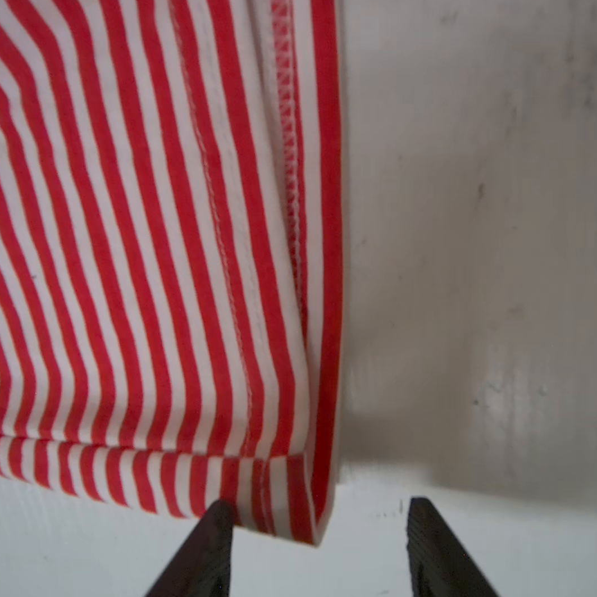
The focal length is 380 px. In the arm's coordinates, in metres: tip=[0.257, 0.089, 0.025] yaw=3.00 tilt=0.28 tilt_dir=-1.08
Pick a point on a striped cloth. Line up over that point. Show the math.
Striped cloth: at (57, 246)
Spot straight below the gripper: (317, 506)
Offset right in the image ≈ -0.074 m
Offset up in the image ≈ 0.062 m
Image right, in the arm's axes = (cos(yaw), sin(yaw)) = (cos(3.00), sin(3.00)) = (-0.990, 0.141)
Image up, in the arm's axes = (-sin(yaw), cos(yaw)) = (-0.141, -0.990)
Move = offset right × image right + offset up × image up = -0.074 × (-0.990, 0.141) + 0.062 × (-0.141, -0.990) = (0.065, -0.072) m
Target = tip + move = (0.257, 0.089) + (0.065, -0.072) = (0.322, 0.017) m
Length of the move = √(0.065² + (-0.072)²) = 0.097 m
Already lined up (within 0.02 m)? 0.097 ≥ 0.02, so no
